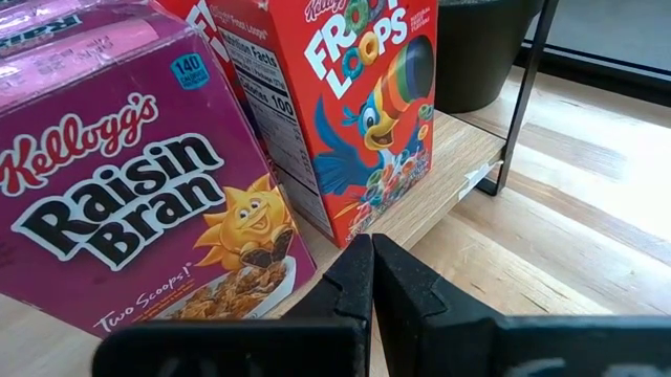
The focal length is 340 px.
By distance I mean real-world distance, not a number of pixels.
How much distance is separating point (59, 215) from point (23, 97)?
0.092 feet

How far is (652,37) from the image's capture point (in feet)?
0.962

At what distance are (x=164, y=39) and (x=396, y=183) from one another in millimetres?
124

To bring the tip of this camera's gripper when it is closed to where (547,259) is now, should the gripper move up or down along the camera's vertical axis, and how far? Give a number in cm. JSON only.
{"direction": "down", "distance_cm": 2.2}

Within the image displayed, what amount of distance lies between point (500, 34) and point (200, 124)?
0.223 m

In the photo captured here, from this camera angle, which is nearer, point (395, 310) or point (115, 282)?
point (395, 310)

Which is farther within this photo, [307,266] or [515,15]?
[515,15]

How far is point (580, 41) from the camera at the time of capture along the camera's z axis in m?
0.303

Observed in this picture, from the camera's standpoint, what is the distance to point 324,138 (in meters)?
0.122

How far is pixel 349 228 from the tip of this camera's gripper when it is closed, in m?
0.057

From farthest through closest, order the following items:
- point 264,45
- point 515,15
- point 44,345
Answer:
1. point 515,15
2. point 44,345
3. point 264,45

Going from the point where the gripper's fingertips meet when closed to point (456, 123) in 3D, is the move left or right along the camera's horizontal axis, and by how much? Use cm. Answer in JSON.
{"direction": "right", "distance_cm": 6.3}

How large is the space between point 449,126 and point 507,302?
0.111 meters

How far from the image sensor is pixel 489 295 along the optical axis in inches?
7.50

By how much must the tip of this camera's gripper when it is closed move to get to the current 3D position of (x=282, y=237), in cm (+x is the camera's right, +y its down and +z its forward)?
(-3.4, 0.0, 2.5)

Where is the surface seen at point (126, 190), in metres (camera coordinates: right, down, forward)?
(-0.055, 0.000, 0.086)

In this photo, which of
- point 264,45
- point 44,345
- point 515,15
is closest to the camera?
point 264,45

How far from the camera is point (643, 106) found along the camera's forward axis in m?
0.264

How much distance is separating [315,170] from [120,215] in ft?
0.211

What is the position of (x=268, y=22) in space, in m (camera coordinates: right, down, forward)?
(-0.019, -0.044, 0.089)

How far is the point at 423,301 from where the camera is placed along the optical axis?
0.064m

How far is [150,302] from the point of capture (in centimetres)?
10.9

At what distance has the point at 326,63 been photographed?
106mm

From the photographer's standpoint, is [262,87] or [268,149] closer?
[262,87]

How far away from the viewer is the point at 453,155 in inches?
7.96

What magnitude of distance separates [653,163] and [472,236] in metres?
0.137

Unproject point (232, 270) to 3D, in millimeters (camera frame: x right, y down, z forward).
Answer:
(-41, 30, 125)
